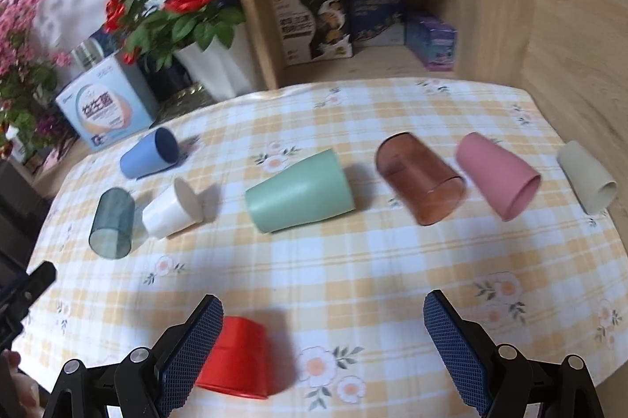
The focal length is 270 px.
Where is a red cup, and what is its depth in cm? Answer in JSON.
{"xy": [235, 369], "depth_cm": 18.6}
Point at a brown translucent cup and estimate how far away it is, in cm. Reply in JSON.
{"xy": [426, 184], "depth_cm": 25.0}
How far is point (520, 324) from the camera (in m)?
0.214
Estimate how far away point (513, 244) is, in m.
0.264
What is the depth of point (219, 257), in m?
0.311
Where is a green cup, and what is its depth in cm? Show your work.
Position in the image: (311, 190)
Edges: (250, 214), (346, 177)
Span in pixels = sqrt((346 - 250)**2 + (214 - 177)**2) = 103 px
Actual span ~ 10.6 cm
Distance = focal length * actual span / span in pixels = 270 * 10.6 / 103 = 27.8 cm
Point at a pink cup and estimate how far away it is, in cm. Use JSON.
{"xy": [507, 182], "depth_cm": 24.7}
